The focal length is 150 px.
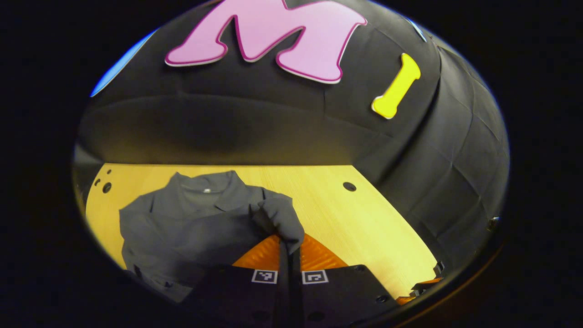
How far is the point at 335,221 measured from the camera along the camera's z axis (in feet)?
1.117

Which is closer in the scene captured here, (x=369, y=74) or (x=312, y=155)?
(x=369, y=74)

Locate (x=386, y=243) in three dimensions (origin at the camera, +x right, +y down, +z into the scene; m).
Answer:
(0.263, 0.238, 0.288)

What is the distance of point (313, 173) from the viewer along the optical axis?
1.670 feet

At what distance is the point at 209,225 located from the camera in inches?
9.51

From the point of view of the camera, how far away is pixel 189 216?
0.245 m

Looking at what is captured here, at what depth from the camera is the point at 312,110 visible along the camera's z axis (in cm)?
32.0

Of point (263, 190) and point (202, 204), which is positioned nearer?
point (202, 204)

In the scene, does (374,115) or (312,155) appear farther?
(312,155)

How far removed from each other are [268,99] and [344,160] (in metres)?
0.416

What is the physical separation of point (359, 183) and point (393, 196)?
0.809 feet

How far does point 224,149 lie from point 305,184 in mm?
266

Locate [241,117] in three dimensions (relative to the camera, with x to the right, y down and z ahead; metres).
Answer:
(-0.109, -0.125, 0.287)

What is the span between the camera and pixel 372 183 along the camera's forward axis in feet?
2.113

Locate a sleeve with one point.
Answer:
(278, 216)

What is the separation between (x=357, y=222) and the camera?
34.6 centimetres

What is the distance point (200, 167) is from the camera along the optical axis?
1.260ft
